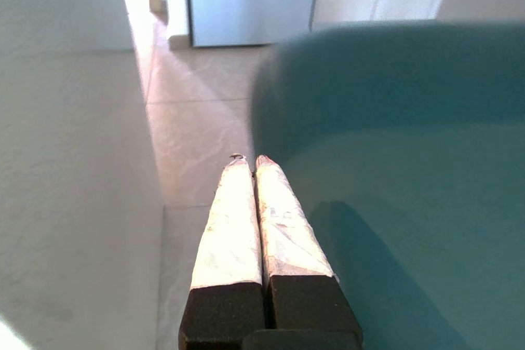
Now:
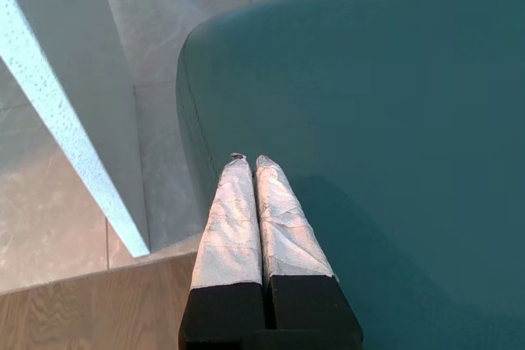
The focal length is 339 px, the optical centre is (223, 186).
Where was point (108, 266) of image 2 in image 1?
out of view
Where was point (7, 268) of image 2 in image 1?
out of view
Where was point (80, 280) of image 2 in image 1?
out of view
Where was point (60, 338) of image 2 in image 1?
out of view
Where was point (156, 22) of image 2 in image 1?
[197, 134]
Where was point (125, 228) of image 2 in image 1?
out of view
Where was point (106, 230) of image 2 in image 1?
out of view
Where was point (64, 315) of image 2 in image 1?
out of view
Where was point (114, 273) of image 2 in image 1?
out of view
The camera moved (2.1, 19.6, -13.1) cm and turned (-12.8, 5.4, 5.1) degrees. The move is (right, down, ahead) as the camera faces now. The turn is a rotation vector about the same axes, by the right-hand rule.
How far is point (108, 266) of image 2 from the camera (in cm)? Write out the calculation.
Match in image 1: out of view, so can't triangulate
Depth: about 79.3 cm
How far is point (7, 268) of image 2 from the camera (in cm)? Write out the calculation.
Match in image 1: out of view, so can't triangulate
Depth: about 78.6 cm
